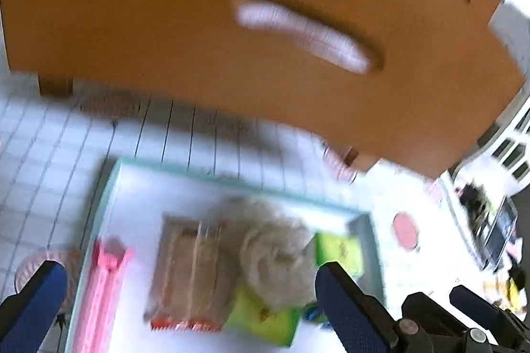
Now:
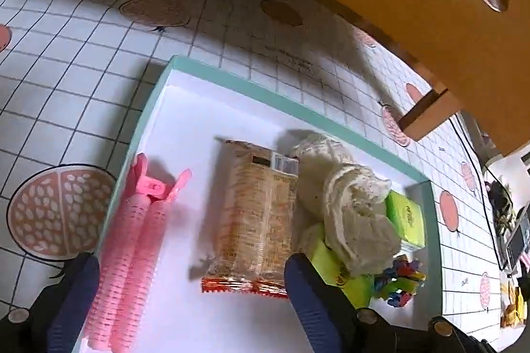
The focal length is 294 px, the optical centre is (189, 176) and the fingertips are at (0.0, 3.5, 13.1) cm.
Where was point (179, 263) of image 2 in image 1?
[135, 312]
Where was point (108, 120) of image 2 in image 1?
[79, 208]
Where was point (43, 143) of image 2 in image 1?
[35, 230]
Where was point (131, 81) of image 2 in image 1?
[93, 176]
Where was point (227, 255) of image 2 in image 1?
[165, 305]
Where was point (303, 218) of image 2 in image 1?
[235, 268]
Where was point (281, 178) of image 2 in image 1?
[205, 244]
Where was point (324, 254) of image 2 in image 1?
[244, 297]
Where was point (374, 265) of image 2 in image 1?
[291, 301]
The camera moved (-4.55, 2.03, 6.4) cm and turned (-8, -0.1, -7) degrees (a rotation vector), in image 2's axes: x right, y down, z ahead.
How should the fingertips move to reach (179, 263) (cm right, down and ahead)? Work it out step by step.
Same point in image 1: (135, 312)
Lens distortion: too large to triangulate
Estimated depth ≈ 15.8 cm
Right of the camera = (x - centre x) · depth / focal length = (179 - 189) · 15.8 / 294 = -0.5 cm
Down from the camera = (y - centre y) · depth / focal length = (263 - 176) · 15.8 / 294 = 4.7 cm
Offset = (right, down, depth) - fingertips = (-0.5, 4.7, 15.8) - (0.0, 3.5, 13.1) = (-0.5, 1.2, 2.7) cm
Would closing now pinch that exact spot? no
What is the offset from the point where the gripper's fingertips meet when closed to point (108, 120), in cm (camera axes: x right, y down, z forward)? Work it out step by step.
Same point in image 1: (79, 208)
Lens distortion: too large to triangulate
Estimated depth ≈ 18.9 cm
Right of the camera ≈ -5.4 cm
Down from the camera ≈ -3.8 cm
Offset = (right, down, depth) - fingertips = (-5.4, -3.8, 18.9) - (0.0, 3.5, 13.1) = (-5.4, -7.3, 5.8) cm
Would closing now pinch that exact spot? no
